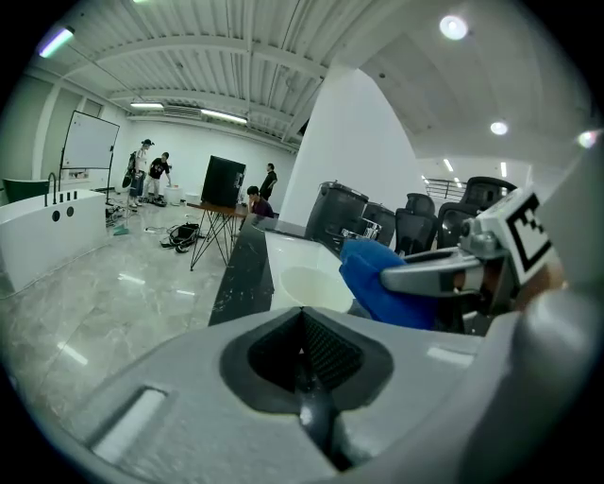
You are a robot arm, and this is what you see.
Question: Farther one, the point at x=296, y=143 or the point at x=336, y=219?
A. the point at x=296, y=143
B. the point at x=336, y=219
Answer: A. the point at x=296, y=143

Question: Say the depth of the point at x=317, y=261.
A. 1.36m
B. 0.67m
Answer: B. 0.67m

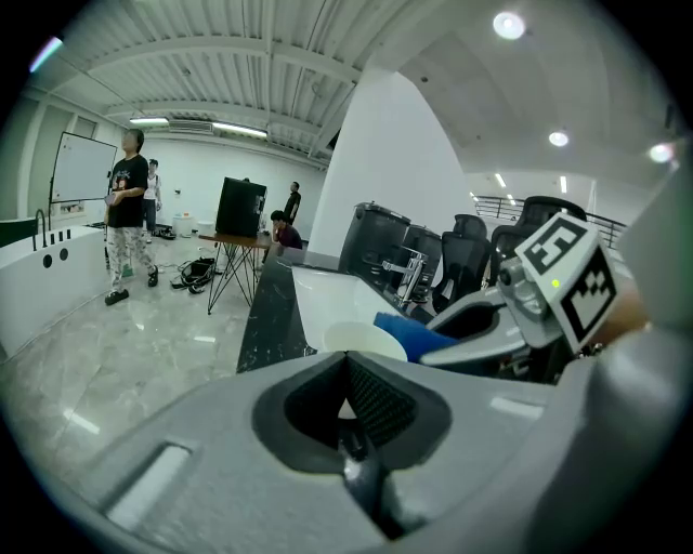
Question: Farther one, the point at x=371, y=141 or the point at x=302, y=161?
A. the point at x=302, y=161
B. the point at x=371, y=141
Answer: A. the point at x=302, y=161

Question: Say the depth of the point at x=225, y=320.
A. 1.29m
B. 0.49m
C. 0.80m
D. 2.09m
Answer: A. 1.29m

